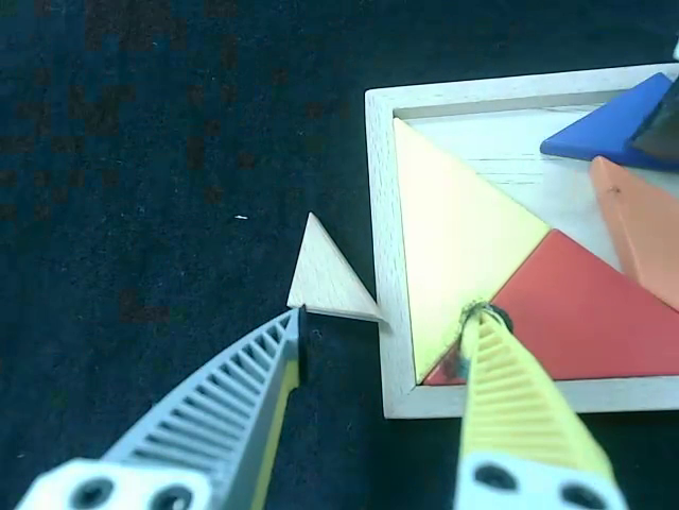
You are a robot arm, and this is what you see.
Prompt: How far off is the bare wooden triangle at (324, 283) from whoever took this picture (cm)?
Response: Roughly 15.8 centimeters

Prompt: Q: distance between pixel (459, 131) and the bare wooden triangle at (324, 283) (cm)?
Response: Roughly 7.8 centimeters

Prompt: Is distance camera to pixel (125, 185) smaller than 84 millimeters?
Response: No

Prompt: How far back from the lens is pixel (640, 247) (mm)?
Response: Roughly 155 millimeters

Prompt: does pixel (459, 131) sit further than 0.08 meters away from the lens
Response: Yes

